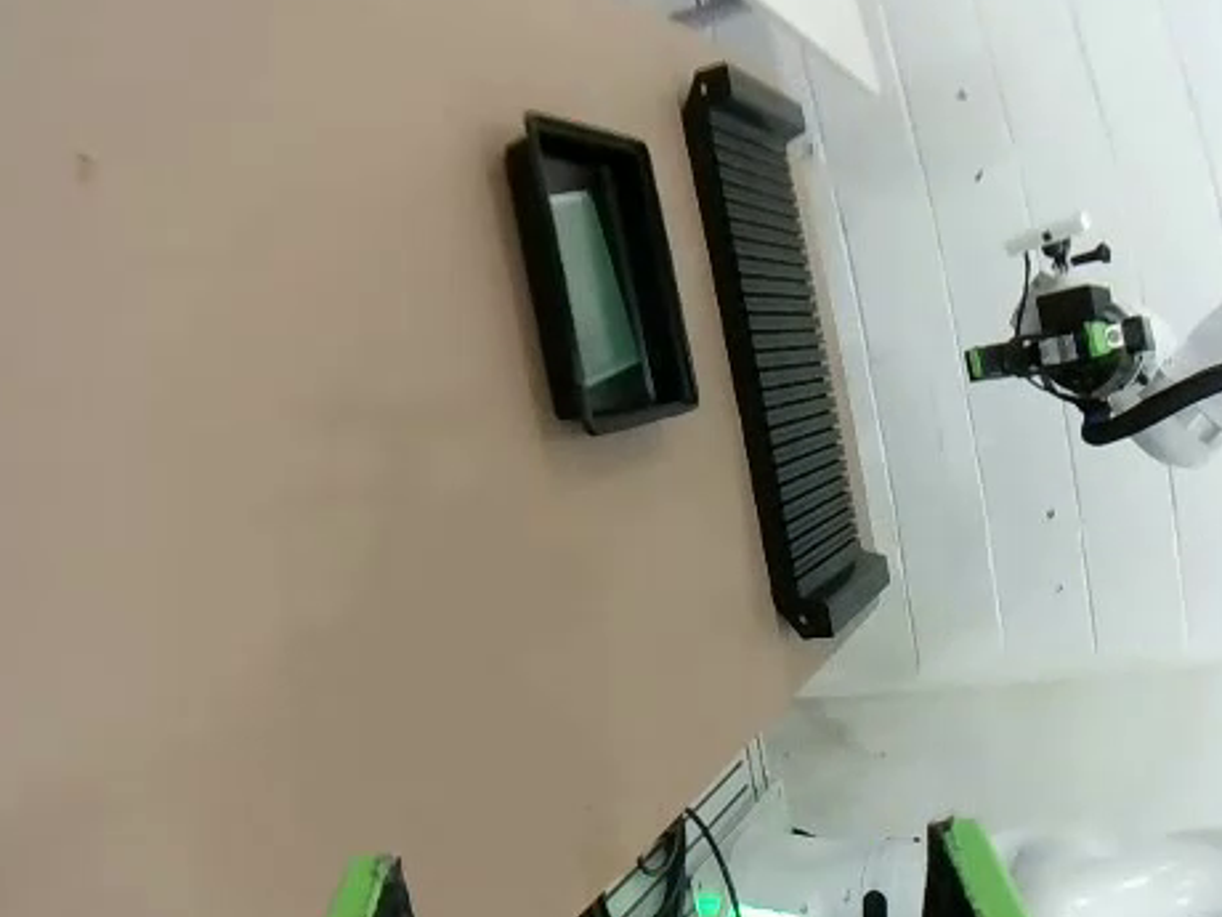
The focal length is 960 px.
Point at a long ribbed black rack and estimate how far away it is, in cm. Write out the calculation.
Pixel: (787, 352)
Edge pixels: (733, 68), (839, 633)
Size in the image = √((839 - 733)² + (633 - 68)²) = 575 px
True size ≈ 47.0 cm
Distance = focal length · true size / size in the image = 960 · 47.0 / 575 = 78.5 cm
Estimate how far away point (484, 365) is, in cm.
48.5
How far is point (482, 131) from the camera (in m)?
0.492
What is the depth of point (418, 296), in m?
0.444
